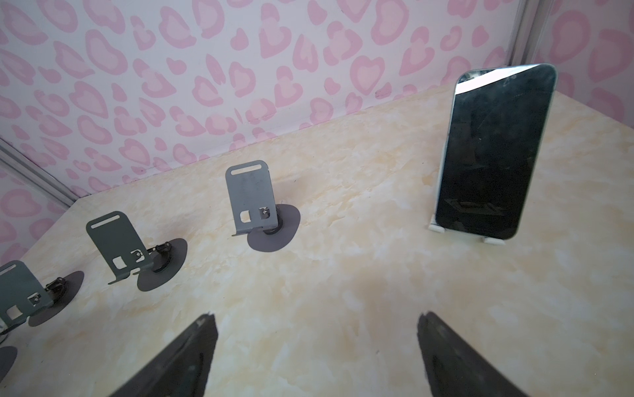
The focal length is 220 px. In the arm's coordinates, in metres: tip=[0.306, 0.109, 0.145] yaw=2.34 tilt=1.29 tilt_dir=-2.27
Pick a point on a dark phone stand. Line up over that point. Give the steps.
Dark phone stand: pixel (111, 230)
Spot straight below the gripper: (363, 384)
Error right in the picture ≈ -0.289 m
Error up in the picture ≈ 0.149 m
Picture right, in the arm's axes = (cos(yaw), sin(yaw)) = (cos(2.34), sin(2.34)) = (-0.696, 0.718)
Picture up, in the arm's axes = (-sin(yaw), cos(yaw)) = (-0.718, -0.696)
Move = error right × picture right + error up × picture up = -0.289 × (-0.696, 0.718) + 0.149 × (-0.718, -0.696) = (0.094, -0.311) m
Target = tip + move = (0.306, 0.109) + (0.094, -0.311) = (0.400, -0.202) m
Length of the move = √(0.094² + (-0.311)²) = 0.325 m
Lined up before the move (within 0.02 m)? 0.325 ≥ 0.02, so no
